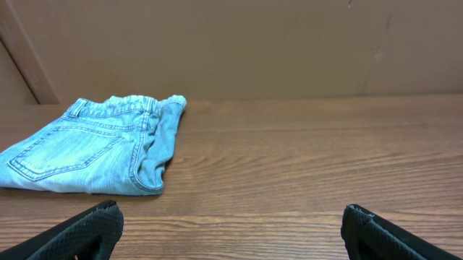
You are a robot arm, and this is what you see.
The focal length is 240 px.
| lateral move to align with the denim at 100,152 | 0.20 metres left |
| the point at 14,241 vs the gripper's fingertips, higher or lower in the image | lower |
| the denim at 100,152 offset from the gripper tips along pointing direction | 0.24 metres |
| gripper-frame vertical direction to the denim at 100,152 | down |
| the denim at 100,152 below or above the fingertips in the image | above |
